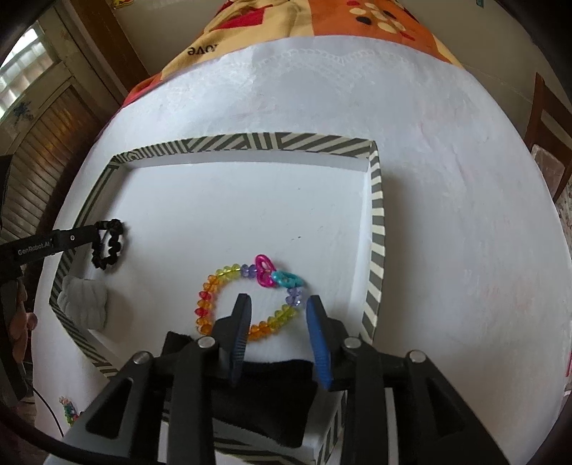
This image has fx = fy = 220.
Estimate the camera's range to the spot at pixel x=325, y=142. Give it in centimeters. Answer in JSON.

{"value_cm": 15.9}

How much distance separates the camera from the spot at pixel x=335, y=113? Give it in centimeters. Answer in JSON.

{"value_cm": 19.6}

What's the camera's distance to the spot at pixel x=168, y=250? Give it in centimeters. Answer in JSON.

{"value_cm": 18.2}

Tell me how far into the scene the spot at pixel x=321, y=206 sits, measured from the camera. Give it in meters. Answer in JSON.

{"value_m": 0.169}

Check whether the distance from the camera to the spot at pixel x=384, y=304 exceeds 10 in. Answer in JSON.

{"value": false}

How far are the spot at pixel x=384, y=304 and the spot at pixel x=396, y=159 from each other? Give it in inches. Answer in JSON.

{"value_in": 5.4}

